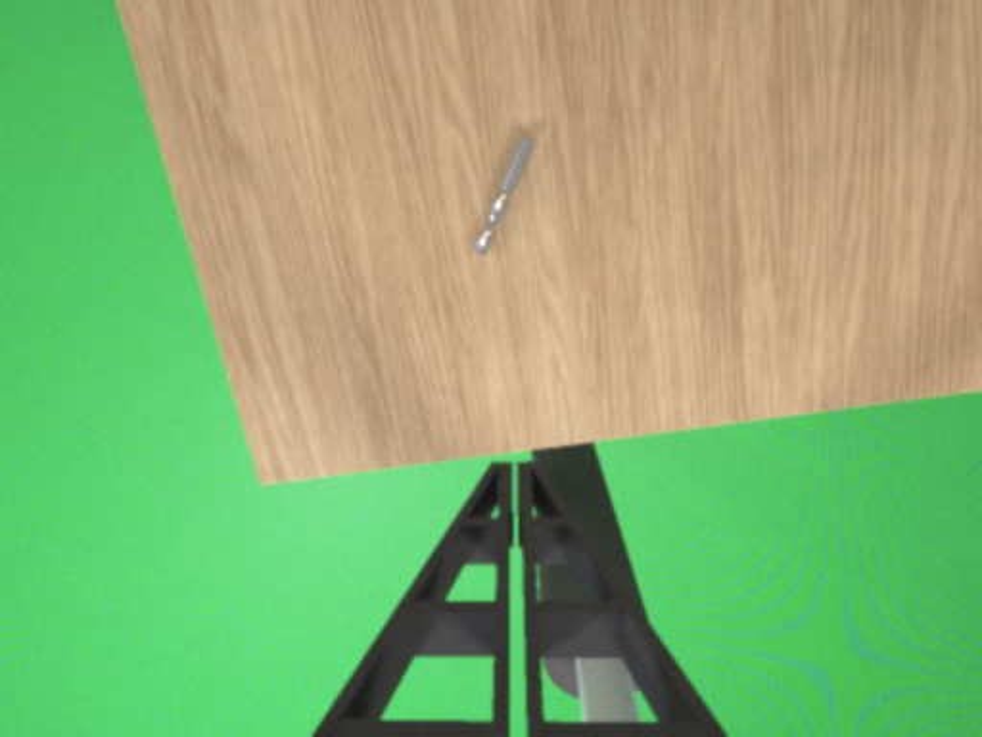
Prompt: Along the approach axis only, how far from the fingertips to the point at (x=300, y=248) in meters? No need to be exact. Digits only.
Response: 0.29

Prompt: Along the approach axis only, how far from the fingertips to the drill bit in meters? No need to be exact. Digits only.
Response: 0.28

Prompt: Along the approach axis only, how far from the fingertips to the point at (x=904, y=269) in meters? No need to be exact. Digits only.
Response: 0.28

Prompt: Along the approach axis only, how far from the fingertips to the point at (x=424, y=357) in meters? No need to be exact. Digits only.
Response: 0.27

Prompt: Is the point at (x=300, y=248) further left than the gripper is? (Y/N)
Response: Y.

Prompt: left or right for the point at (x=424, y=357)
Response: left

